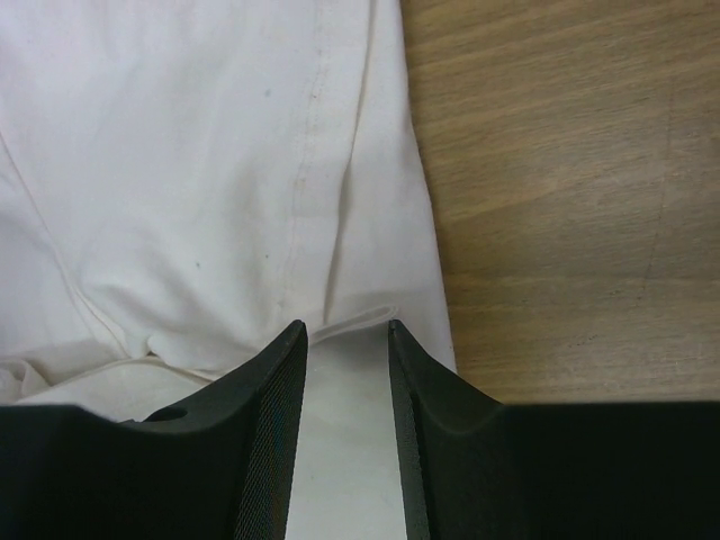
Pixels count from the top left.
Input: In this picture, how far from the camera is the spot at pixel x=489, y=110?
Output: About 15.4 cm
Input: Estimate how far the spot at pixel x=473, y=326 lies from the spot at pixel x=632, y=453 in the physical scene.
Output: About 13.8 cm
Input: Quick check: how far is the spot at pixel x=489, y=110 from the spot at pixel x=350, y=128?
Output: About 5.0 cm
